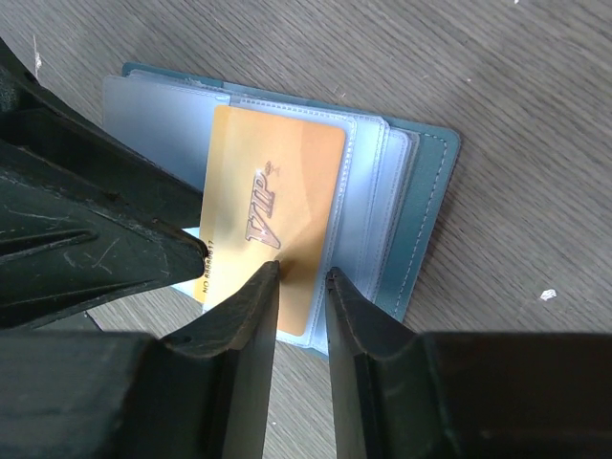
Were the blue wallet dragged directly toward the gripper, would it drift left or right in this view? left
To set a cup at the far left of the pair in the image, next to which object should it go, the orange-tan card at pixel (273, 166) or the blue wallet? the orange-tan card
